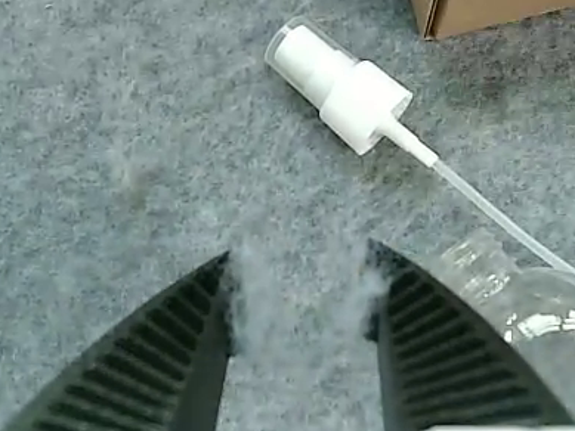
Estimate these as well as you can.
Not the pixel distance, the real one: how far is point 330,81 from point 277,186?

0.036 m

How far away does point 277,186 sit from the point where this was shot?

0.200 m

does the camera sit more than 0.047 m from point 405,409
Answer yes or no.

Yes

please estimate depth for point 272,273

0.198 m

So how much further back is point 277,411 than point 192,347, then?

0.085 m

